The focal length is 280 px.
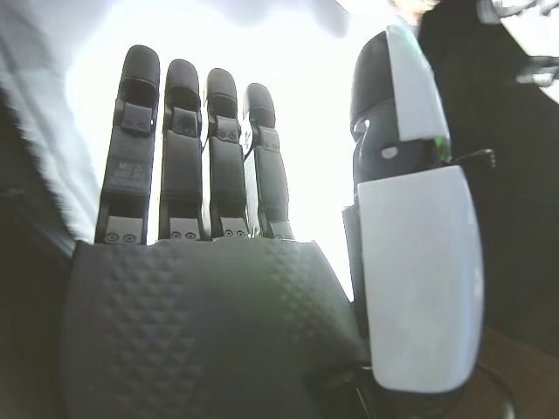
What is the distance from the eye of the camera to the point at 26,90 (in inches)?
13.33

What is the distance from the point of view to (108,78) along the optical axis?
371 mm

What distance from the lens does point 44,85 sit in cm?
34.6

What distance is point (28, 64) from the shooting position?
1.086ft

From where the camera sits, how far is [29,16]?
31.4 centimetres

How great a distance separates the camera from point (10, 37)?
1.027 ft

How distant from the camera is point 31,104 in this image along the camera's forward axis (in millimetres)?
346

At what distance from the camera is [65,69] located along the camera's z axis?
1.145 ft
